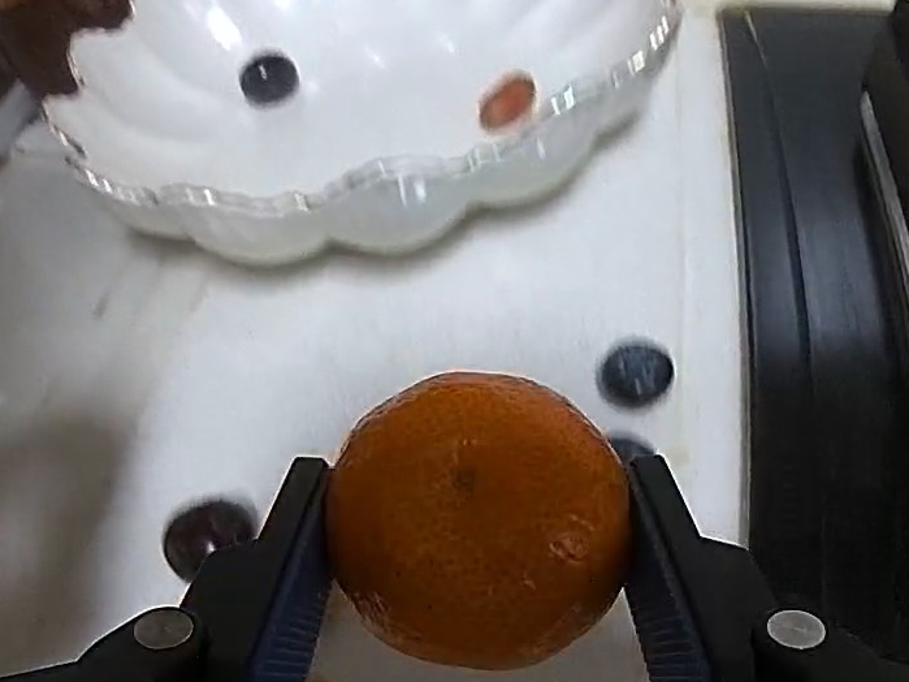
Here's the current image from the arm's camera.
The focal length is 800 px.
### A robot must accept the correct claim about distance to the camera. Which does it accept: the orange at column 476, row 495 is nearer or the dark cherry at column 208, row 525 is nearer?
the orange is nearer

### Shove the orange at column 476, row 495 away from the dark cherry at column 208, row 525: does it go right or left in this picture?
right

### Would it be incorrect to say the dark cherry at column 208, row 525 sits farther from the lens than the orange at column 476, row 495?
no

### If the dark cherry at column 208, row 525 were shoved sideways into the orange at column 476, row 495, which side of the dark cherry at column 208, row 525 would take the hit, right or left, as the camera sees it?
right

